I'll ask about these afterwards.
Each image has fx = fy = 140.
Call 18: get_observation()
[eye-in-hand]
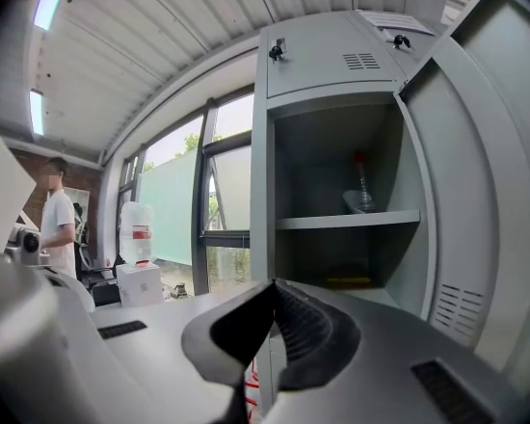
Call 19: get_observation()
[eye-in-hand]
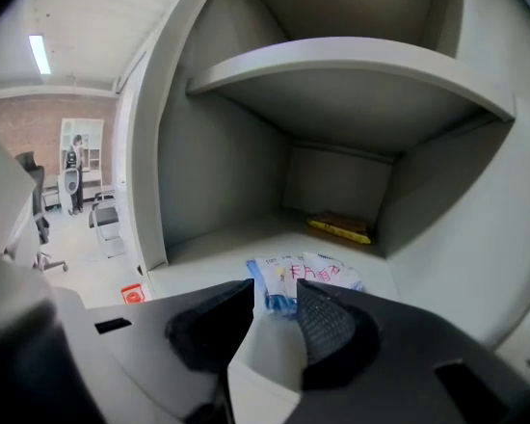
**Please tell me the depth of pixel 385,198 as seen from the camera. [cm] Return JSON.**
{"value_cm": 30.1}

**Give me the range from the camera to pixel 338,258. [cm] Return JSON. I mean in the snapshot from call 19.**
{"value_cm": 20.7}

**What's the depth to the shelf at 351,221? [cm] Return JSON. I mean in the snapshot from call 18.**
{"value_cm": 22.1}

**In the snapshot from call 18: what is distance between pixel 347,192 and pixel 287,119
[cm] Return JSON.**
{"value_cm": 32.5}

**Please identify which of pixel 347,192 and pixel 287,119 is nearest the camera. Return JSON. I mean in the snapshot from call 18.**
{"value": "pixel 287,119"}

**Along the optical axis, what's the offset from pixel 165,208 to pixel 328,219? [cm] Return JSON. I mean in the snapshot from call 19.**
{"value_cm": 17.9}

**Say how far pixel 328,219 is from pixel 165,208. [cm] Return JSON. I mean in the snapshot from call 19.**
{"value_cm": 32.7}

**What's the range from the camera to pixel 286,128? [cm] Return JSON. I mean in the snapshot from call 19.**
{"value_cm": 30.2}

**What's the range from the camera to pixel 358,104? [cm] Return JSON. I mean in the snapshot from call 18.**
{"value_cm": 19.8}

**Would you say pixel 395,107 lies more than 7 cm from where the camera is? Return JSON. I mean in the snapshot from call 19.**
{"value": true}

